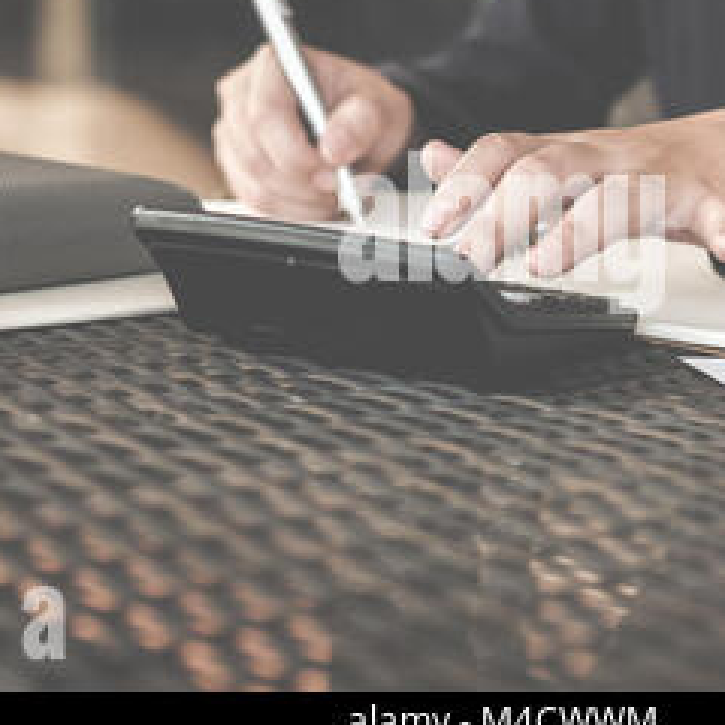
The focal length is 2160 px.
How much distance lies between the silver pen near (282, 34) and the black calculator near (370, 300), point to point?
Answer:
27.0 centimetres
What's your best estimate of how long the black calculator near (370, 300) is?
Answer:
15.5 centimetres
